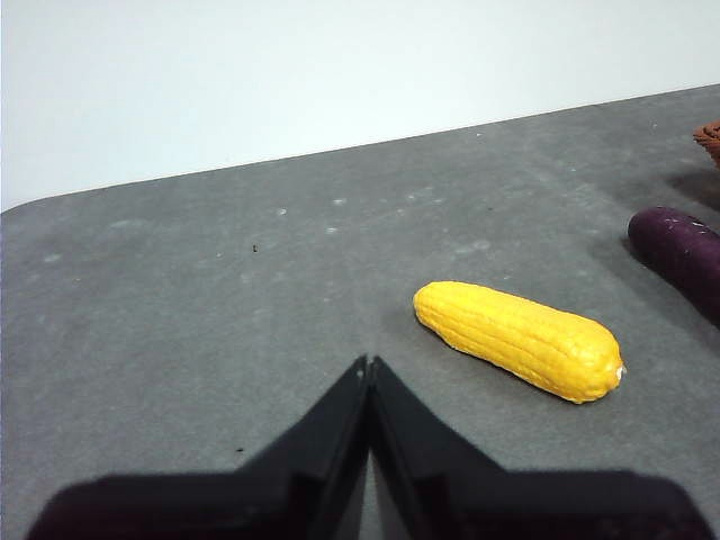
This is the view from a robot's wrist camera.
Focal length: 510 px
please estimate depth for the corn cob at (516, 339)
~11.3 inches.
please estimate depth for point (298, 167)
~27.1 inches.
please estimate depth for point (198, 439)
~11.4 inches.
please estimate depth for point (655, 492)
~2.1 inches.
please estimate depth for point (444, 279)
~16.0 inches.
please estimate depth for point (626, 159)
~22.6 inches.
